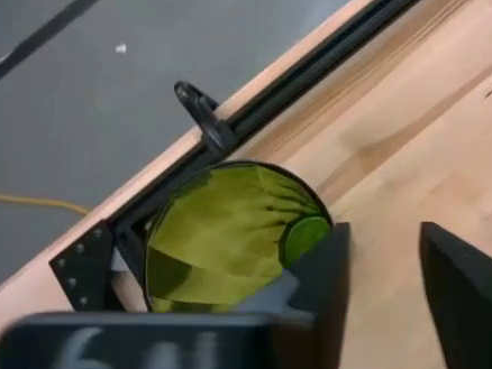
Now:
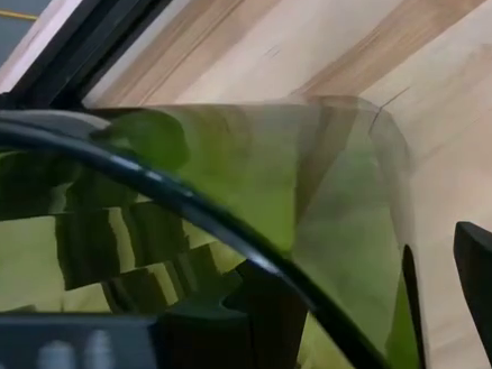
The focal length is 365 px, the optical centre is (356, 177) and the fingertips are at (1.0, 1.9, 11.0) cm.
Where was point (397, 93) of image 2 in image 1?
[343, 210]
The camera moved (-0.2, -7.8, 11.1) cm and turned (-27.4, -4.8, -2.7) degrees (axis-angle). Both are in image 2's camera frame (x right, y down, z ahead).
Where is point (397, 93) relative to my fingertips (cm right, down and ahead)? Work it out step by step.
Match in image 1: (343, 210)
Lens distortion: small
Without the rotation = (343, 210) rotated by (27.4, 4.8, 2.7) degrees = (377, 28)
Disparity in y = 28 - 93 = -65 px
Pixels from centre = 28 - 177 = -149 px
Depth = (focal length * move down - pixels from centre * move ahead) / disparity = (365 * (-7.8) - (-149) * 11.1) / (-65) = (-2847 - (-1653.9)) / (-65) = -1193.1 / (-65) = 18.4 cm
Right of the camera = (x - centre x) * depth / focal length = (397 - 356) * 18.4 / 365 = 2.1 cm
Down from the camera = (y - centre y) * depth / focal length = (93 - 177) * 18.4 / 365 = -4.2 cm
From the fingertips = (right, down, depth) - fingertips = (2.1, -4.2, 18.4) - (1.0, 1.9, 11.0) = (1.1, -6.1, 7.4) cm
If I closed now, would that point be between the fingertips? no
